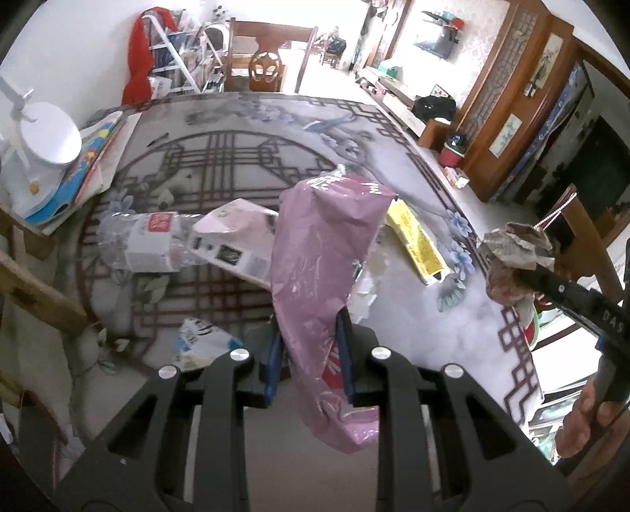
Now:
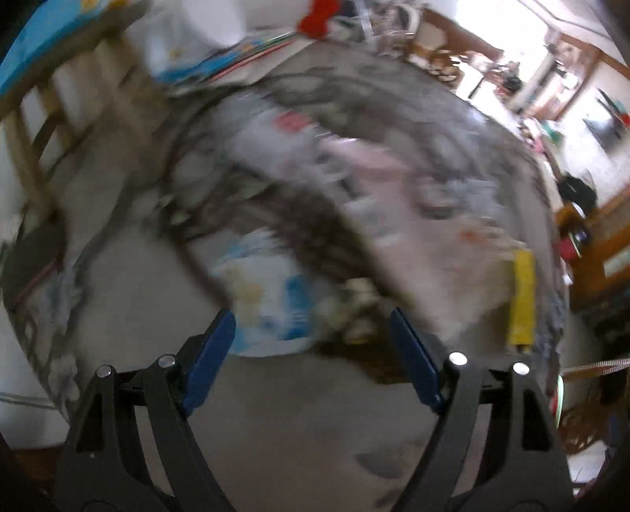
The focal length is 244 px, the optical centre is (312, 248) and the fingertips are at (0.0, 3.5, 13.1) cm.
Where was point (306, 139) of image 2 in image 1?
[177, 231]
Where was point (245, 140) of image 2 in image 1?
[133, 253]
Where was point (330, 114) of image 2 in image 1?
[183, 183]
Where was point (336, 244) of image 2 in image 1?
[245, 294]
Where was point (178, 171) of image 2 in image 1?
[96, 304]
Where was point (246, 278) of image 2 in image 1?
[200, 360]
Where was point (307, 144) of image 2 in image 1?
[180, 236]
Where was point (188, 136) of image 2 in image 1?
[84, 268]
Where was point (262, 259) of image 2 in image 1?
[203, 340]
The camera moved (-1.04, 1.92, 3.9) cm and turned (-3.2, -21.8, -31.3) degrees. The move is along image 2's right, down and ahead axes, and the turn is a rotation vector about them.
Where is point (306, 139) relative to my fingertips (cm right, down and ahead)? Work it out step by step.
Match in image 1: (177, 231)
Lens distortion: noticeable, but triangulation still works here
With the camera's turn undone = (177, 231) rotated by (3.2, 21.8, 31.3) degrees = (305, 182)
Disparity in y = 182 - 139 = 43 px
Pixels from centre = 182 - 248 = -66 px
Depth = (focal length * move down - pixels from centre * move ahead) / disparity = (244 * 1.92 - (-66) * 3.9) / 43 = (468.48 - (-257.4)) / 43 = 725.88 / 43 = 16.9 cm
Right of the camera ~ -0.5 cm
Down from the camera ~ -8.1 cm
From the fingertips = (right, down, depth) - fingertips = (-0.5, -8.1, 16.9) - (0.0, 3.5, 13.1) = (-0.5, -11.6, 3.8) cm
Between the fingers? no
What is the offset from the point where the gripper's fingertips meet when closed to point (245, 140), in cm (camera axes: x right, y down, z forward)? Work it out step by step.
Match in image 1: (133, 253)
Lens distortion: too large to triangulate
Depth ~ 17.5 cm
Right of the camera ~ -5.3 cm
Down from the camera ~ -8.6 cm
From the fingertips = (right, down, depth) - fingertips = (-5.3, -8.6, 17.5) - (0.0, 3.5, 13.1) = (-5.3, -12.1, 4.4) cm
Between the fingers? no
